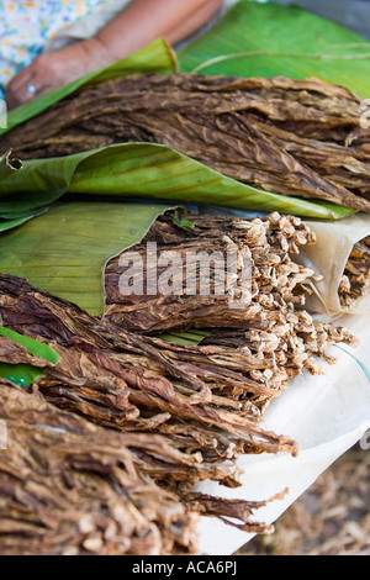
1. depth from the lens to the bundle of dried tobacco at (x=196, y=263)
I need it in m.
1.055
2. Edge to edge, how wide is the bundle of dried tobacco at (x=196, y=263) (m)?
0.128
